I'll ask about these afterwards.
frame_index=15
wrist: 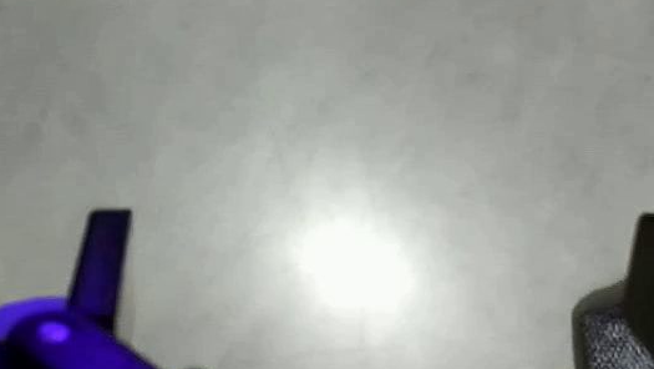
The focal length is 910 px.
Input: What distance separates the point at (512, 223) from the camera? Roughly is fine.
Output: 53 cm
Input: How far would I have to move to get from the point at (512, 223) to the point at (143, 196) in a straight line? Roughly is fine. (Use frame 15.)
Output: 21 cm
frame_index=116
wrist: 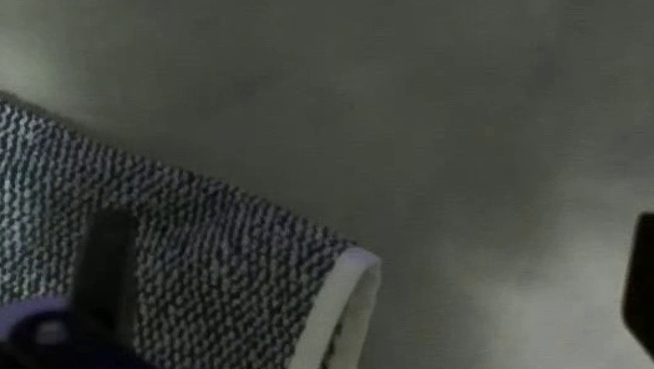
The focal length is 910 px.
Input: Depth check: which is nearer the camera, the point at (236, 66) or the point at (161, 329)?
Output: the point at (161, 329)
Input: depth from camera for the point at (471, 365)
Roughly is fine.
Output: 31 cm
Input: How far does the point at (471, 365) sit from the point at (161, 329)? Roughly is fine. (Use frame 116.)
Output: 11 cm
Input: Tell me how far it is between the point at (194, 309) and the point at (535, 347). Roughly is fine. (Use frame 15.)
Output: 21 cm
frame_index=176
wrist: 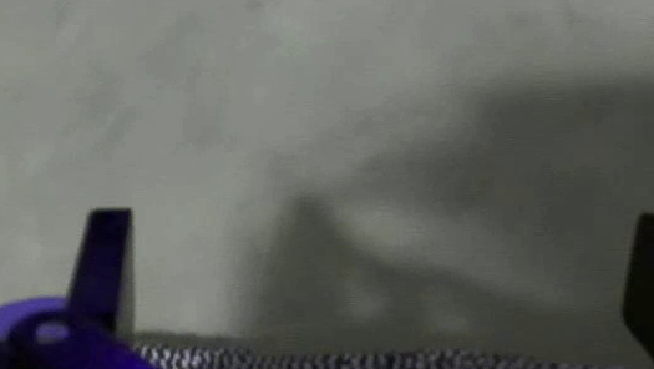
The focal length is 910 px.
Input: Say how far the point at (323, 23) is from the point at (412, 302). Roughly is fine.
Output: 10 cm
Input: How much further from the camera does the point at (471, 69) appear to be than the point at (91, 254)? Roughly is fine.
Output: 13 cm
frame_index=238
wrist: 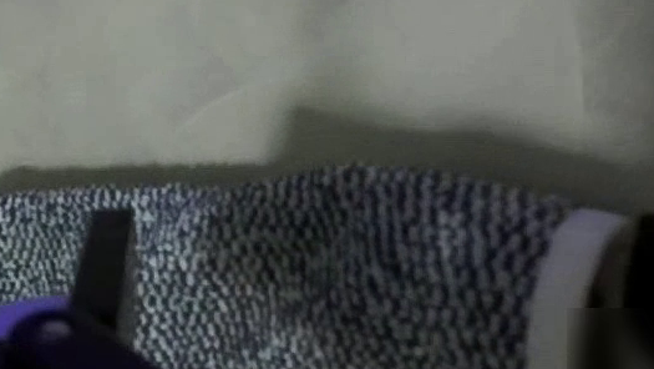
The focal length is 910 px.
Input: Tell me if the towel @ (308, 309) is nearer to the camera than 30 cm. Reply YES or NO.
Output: YES
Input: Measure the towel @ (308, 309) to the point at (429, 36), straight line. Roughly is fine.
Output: 7 cm
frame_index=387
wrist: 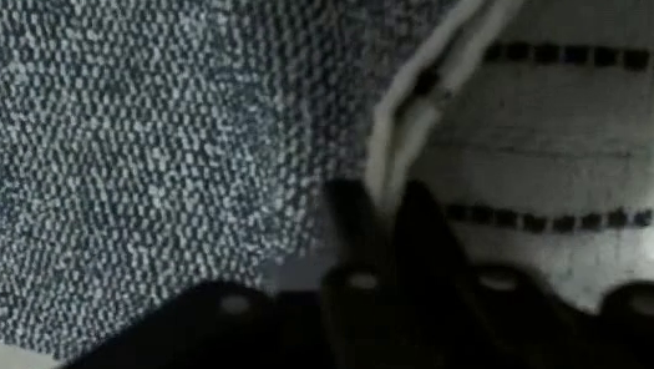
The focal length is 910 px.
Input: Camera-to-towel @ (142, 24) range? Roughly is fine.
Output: 23 cm
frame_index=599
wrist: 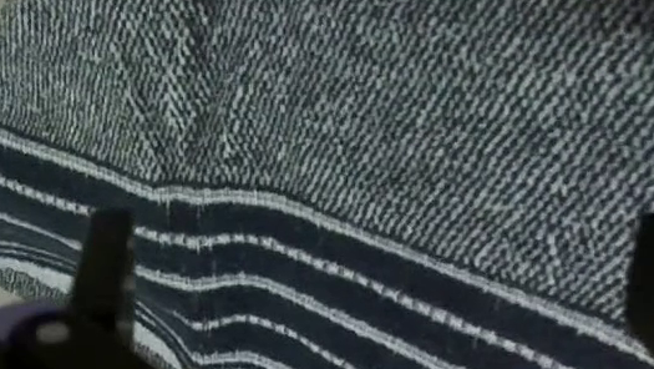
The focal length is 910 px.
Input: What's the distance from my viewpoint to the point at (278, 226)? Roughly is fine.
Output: 32 cm
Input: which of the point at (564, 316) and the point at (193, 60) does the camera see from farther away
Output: the point at (193, 60)
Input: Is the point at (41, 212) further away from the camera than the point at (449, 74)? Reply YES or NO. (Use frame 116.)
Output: NO
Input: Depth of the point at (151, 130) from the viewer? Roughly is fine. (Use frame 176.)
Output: 30 cm
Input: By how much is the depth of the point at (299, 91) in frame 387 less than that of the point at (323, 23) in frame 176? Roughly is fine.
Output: 7 cm
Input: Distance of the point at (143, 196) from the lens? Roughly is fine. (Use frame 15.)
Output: 46 cm
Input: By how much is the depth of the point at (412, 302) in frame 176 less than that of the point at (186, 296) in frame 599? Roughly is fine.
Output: 12 cm
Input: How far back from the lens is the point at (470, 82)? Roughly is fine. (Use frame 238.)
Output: 21 cm
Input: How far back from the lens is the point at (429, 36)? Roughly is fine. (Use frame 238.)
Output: 21 cm
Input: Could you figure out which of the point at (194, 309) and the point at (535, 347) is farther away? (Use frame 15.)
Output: the point at (535, 347)
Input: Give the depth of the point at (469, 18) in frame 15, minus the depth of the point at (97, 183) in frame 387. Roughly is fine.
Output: 25 cm
